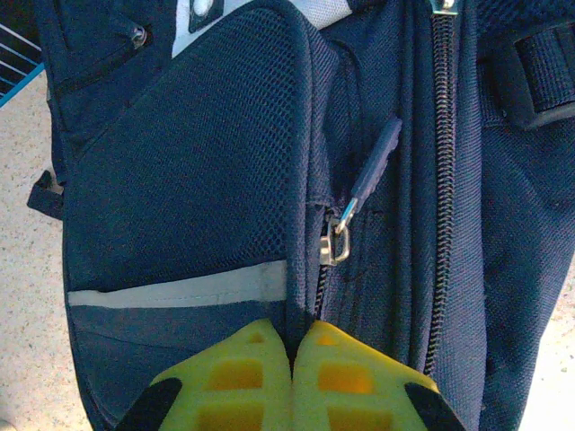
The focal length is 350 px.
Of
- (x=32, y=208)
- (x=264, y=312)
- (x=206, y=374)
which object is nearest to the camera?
(x=206, y=374)

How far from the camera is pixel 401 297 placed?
0.100 metres

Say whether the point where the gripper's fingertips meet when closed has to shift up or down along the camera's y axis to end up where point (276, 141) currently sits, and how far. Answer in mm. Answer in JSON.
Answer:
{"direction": "up", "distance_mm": 54}

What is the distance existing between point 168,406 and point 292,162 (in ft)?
0.194

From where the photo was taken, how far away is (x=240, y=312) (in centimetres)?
9.6

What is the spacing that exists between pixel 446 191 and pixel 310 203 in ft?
0.140

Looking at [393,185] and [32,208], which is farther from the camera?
[32,208]

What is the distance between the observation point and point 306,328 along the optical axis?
84 millimetres

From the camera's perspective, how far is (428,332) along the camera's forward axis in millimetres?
98

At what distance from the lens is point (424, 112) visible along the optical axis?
0.338 feet

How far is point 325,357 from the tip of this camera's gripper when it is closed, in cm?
2.4

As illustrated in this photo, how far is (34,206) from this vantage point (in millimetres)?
338

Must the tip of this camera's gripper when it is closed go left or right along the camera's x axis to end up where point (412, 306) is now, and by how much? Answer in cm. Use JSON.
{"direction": "right", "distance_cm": 3.5}

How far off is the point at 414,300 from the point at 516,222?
0.167 ft

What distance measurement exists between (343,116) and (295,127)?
0.87 inches

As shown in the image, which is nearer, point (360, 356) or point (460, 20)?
point (360, 356)

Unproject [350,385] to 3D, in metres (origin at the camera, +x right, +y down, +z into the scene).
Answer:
(0.012, 0.033, 0.067)

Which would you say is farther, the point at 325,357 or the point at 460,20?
the point at 460,20

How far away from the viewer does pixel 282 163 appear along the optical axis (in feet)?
0.301

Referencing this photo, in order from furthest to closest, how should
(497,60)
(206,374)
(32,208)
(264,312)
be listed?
1. (32,208)
2. (497,60)
3. (264,312)
4. (206,374)

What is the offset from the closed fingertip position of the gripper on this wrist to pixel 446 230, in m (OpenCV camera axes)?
(0.044, -0.030, 0.007)

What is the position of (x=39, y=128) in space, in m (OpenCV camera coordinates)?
(-0.262, -0.091, 0.366)

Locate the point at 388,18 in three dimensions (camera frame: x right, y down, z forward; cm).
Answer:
(3.2, -6.2, 11.0)

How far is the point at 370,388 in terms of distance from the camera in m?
0.064

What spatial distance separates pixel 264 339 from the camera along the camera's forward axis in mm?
79

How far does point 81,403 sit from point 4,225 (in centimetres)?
20.2

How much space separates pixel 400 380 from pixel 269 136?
67 mm
